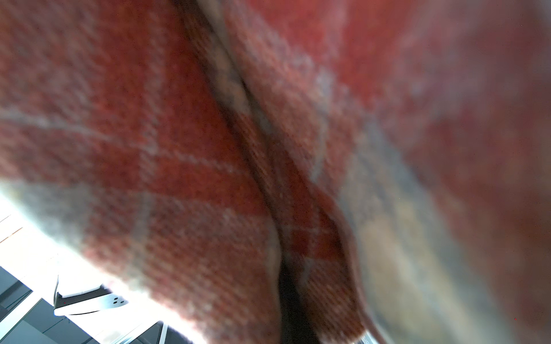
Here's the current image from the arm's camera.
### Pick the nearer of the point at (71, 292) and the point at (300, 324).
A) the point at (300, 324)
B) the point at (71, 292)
A) the point at (300, 324)

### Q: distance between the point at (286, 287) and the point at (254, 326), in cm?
1.8 centimetres

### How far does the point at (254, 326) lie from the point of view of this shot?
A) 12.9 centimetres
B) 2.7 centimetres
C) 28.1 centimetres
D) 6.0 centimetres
D) 6.0 centimetres

